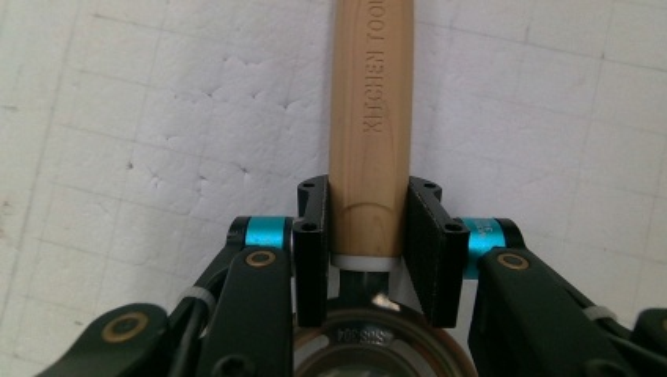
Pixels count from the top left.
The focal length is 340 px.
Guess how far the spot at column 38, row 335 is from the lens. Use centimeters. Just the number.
11.2
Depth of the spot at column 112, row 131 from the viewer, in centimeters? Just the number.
11.4
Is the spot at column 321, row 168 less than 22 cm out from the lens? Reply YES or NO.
YES
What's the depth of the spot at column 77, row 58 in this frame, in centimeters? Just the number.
11.6
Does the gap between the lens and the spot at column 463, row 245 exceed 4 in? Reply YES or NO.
NO
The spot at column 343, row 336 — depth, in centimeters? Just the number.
8.1
